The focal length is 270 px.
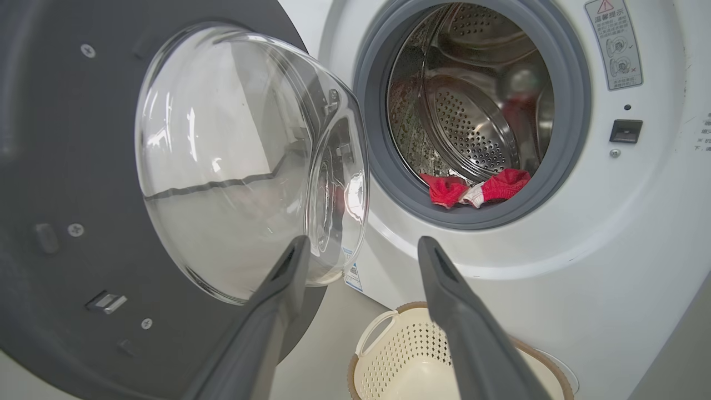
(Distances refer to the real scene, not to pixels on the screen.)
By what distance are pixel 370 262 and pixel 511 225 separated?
33.5 centimetres

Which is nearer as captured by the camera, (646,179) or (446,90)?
(646,179)

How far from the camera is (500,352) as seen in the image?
0.198 feet

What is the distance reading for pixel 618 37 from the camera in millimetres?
224

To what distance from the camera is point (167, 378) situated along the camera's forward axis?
189 mm

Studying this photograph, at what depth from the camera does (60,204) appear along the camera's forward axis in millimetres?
139

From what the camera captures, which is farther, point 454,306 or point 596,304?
point 596,304

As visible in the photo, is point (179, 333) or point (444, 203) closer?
point (179, 333)

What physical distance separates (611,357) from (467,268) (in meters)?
0.216

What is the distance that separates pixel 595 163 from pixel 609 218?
65mm

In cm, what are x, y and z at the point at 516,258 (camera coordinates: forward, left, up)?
(39.5, -23.7, -5.3)

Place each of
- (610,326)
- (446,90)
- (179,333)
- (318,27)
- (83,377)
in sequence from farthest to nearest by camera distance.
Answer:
(446,90) → (318,27) → (610,326) → (179,333) → (83,377)

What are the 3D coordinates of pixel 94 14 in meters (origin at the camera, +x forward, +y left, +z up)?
(0.149, 0.155, 0.124)

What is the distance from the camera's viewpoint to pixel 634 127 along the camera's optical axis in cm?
24.3

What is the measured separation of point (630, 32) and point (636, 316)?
0.989 ft

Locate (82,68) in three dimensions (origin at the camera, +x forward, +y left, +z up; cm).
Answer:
(14.6, 15.6, 8.8)

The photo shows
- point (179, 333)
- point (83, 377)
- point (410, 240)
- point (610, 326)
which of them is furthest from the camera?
point (410, 240)

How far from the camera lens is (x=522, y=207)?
1.160 feet

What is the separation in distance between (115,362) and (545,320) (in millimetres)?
489

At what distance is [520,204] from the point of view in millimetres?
354

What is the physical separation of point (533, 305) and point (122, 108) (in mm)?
505

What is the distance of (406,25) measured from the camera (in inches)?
14.86

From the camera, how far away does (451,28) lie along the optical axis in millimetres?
626
